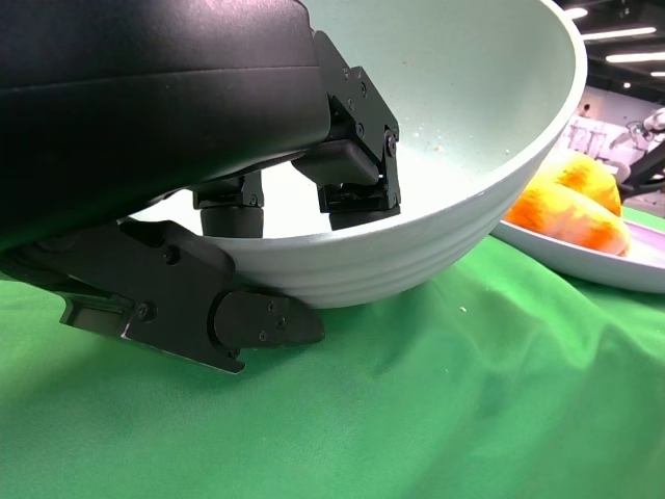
Could you estimate how far pixel <491, 480> is from the camera? No need to be exact. Write numbers in words.
fourteen centimetres
Range to pixel <633, 299>? No need to be exact. Write numbers in words.
twenty-six centimetres
camera to pixel <606, 264> distance pls
No need to be exact. Write numbers in words.
twenty-six centimetres
What's the distance from my viewpoint to pixel <180, 323>? No need to be exact. Write numbers in words.
ten centimetres
How far is pixel <230, 334> away from pixel <606, 264>? No need to be exact. Write numbers in words.
twenty-five centimetres
what depth is pixel <128, 422> at
No need to be exact. Write numbers in words.
eleven centimetres
Which is the closer of the two, pixel <230, 334> or pixel <581, 278>?
pixel <230, 334>
Tell me how far it is between pixel <633, 299> and pixel <128, 422>. No need to be exact. Write numbers in words.
twenty-nine centimetres
